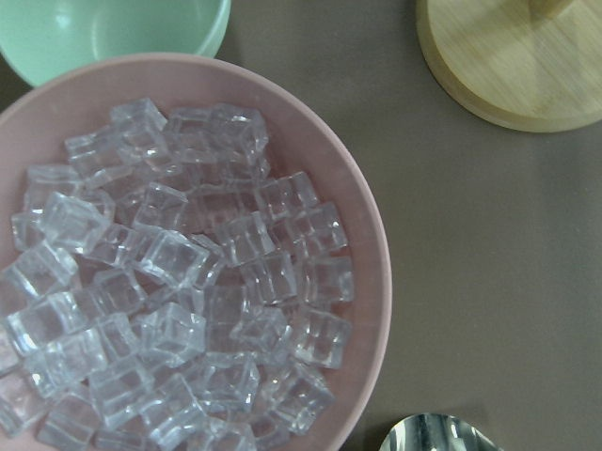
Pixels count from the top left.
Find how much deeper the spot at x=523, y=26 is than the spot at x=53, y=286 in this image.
0.056 metres

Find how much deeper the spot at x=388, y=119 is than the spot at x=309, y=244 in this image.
0.052 metres

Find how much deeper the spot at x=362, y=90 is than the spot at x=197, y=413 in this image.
0.073 metres

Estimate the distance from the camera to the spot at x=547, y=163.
0.265 metres

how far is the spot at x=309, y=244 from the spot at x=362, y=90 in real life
0.115 metres

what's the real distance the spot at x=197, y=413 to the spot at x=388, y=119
0.199 metres

